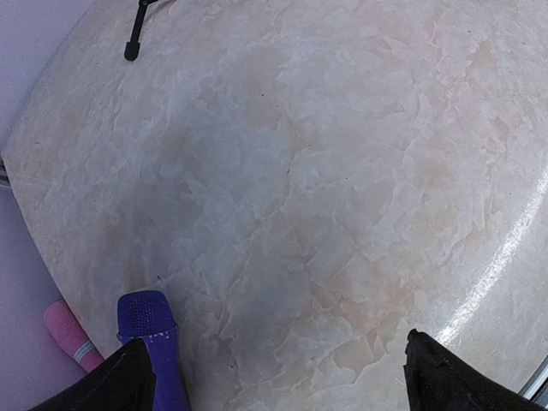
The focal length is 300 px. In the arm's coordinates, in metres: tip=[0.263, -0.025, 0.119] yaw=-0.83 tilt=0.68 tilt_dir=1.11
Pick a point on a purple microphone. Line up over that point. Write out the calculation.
Purple microphone: pixel (145, 317)
Going straight down, the gripper lands at: (324, 304)
Gap right in the image: about -0.123 m
Gap up in the image: about -0.010 m
Image right, in the arm's axes = (cos(yaw), sin(yaw)) = (cos(-0.83), sin(-0.83)) = (0.675, -0.738)
Image up, in the arm's axes = (-sin(yaw), cos(yaw)) = (0.738, 0.675)
Move = gap right * image right + gap up * image up = -0.123 * (0.675, -0.738) + (-0.010) * (0.738, 0.675) = (-0.090, 0.084) m
Goal = tip + move = (0.263, -0.025) + (-0.090, 0.084) = (0.173, 0.059) m
Distance to move = sqrt((-0.090)^2 + 0.084^2) = 0.123 m
Lined up to begin with (within 0.02 m)? 0.123 >= 0.02, so no
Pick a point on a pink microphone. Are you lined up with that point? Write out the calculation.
Pink microphone: pixel (67, 333)
Going straight down, the gripper lands at: (324, 304)
Gap right in the image: about -0.267 m
Gap up in the image: about -0.053 m
Image right, in the arm's axes = (cos(yaw), sin(yaw)) = (cos(-0.83), sin(-0.83)) = (0.675, -0.738)
Image up, in the arm's axes = (-sin(yaw), cos(yaw)) = (0.738, 0.675)
Move = gap right * image right + gap up * image up = -0.267 * (0.675, -0.738) + (-0.053) * (0.738, 0.675) = (-0.219, 0.161) m
Goal = tip + move = (0.263, -0.025) + (-0.219, 0.161) = (0.044, 0.136) m
Distance to move = sqrt((-0.219)^2 + 0.161^2) = 0.272 m
Lined up (within 0.02 m)? 0.272 >= 0.02, so no
